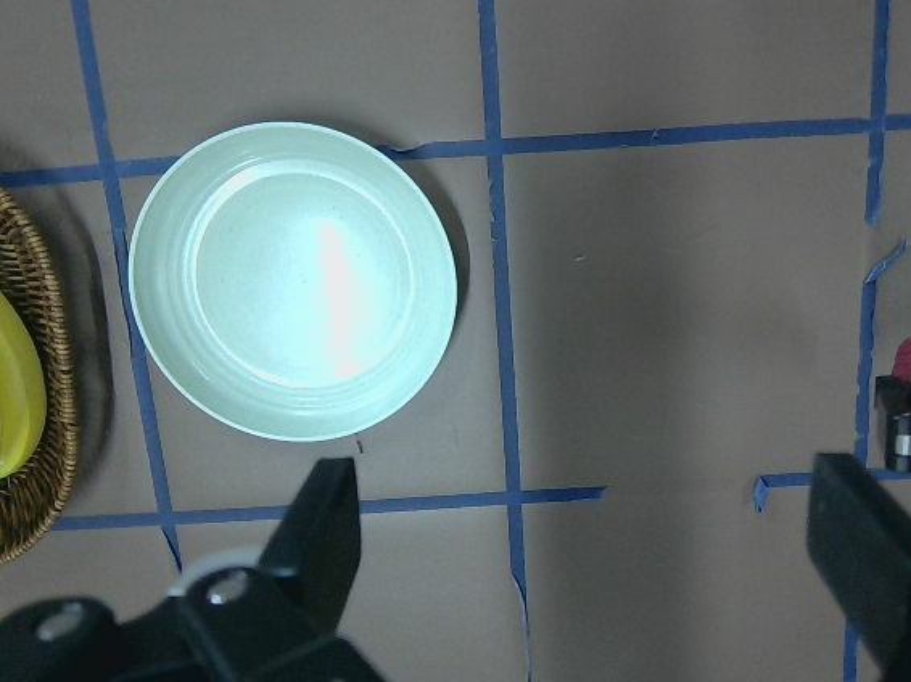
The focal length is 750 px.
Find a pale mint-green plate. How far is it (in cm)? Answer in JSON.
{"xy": [295, 283], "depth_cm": 47.6}
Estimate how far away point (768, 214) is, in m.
0.478
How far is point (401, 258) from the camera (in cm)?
47.0
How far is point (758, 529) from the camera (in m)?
0.526
